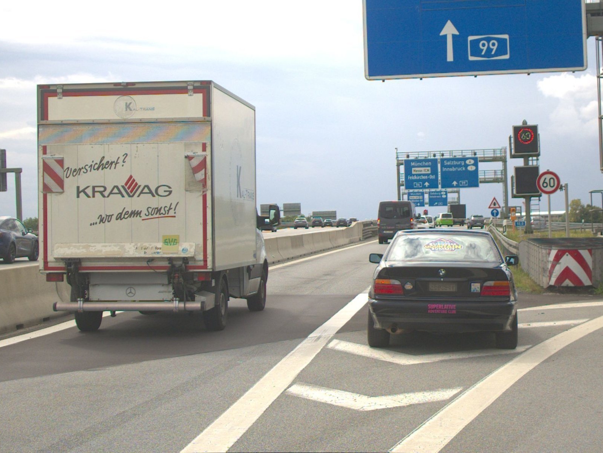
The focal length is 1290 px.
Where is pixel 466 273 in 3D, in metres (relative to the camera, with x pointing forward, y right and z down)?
(13.59, 1.74, 0.48)

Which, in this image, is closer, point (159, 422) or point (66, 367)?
point (159, 422)

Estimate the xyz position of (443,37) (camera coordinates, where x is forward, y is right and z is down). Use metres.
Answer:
(33.74, 3.72, -4.88)

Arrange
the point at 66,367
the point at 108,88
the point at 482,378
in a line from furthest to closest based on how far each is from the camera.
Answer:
the point at 108,88
the point at 66,367
the point at 482,378

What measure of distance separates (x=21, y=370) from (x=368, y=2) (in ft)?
74.8

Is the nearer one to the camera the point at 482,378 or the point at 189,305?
the point at 482,378

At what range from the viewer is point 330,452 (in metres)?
8.45

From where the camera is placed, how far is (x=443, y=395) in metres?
11.0

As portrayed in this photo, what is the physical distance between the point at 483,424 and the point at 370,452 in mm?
1405

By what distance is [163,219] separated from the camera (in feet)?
49.4

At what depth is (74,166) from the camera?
15.2 metres

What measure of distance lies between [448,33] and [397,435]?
25793 millimetres

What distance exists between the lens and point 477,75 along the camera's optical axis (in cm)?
3372

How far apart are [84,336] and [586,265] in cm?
1149

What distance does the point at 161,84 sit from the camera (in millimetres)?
14988

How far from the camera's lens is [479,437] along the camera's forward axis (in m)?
8.87

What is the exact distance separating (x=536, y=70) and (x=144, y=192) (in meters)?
20.5

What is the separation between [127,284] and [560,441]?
744cm

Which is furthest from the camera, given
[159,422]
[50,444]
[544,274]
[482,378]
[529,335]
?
[544,274]

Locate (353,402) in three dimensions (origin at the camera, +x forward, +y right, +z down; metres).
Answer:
(10.57, 0.42, 1.43)

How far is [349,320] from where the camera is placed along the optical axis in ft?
60.9

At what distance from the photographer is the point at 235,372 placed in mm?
12505

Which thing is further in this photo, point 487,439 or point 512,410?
point 512,410
